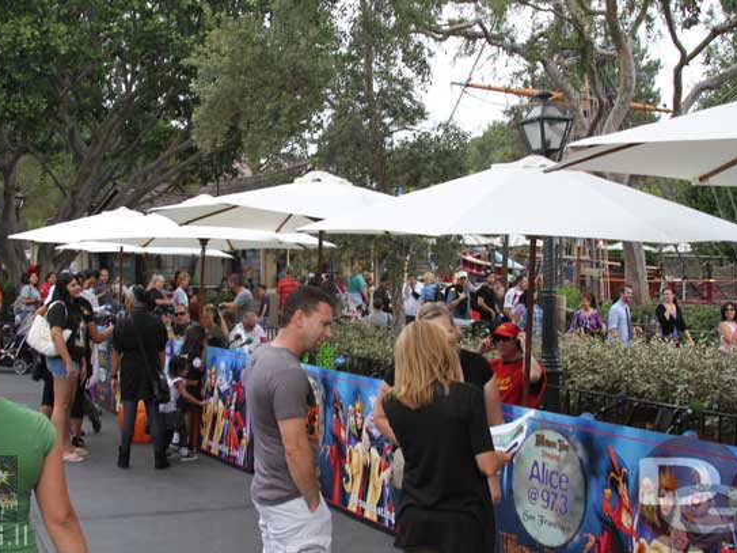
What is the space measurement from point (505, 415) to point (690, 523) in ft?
5.53

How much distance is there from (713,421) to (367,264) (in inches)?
496

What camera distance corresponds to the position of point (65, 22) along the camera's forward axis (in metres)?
25.8

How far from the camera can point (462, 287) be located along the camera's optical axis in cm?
2152

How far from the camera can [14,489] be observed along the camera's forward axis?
288cm

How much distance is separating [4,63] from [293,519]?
23.1 meters

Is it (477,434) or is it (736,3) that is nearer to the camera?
(477,434)

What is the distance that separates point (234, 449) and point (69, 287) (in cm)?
231

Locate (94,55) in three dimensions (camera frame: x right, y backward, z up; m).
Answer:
(-7.09, -25.48, 5.73)

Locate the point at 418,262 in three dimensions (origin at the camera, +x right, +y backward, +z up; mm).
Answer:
(948, -18705, 256)

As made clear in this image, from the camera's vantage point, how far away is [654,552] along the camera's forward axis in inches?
201

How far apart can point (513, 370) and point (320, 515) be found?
2.91 meters

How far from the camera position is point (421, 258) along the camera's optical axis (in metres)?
17.8

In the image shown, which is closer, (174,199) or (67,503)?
(67,503)

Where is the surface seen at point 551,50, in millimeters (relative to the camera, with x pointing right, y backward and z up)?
(3690, -19983, 4538)

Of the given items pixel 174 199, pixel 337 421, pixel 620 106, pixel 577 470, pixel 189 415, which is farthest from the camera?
pixel 174 199

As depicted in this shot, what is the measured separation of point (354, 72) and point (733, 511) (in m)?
13.4

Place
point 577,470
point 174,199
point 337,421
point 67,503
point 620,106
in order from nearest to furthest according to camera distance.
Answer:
point 67,503
point 577,470
point 337,421
point 620,106
point 174,199

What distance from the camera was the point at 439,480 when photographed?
4.01 metres

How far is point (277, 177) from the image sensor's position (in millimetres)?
19911

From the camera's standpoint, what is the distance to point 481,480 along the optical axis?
13.3 ft

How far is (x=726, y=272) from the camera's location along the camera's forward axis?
121 ft

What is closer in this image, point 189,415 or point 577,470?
point 577,470
